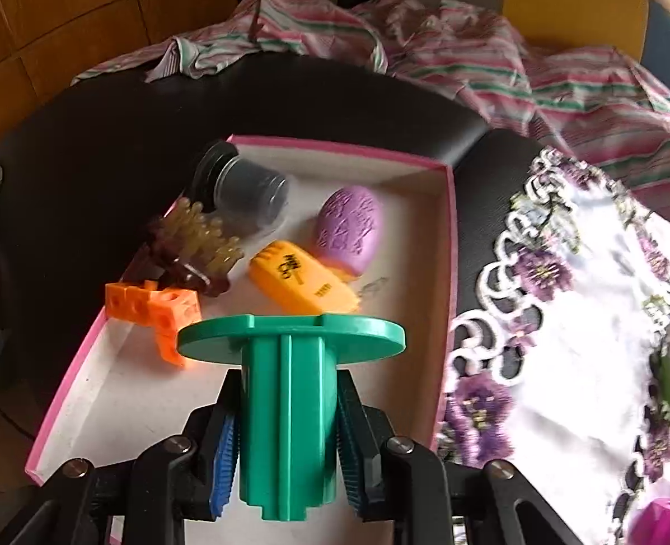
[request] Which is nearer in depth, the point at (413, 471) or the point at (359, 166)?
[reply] the point at (413, 471)
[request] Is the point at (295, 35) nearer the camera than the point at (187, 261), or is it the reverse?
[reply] the point at (187, 261)
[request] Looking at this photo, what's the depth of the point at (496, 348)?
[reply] 19.8 cm
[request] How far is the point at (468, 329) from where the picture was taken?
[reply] 20.4 cm
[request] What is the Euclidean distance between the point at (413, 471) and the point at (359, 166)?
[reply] 24.3 cm
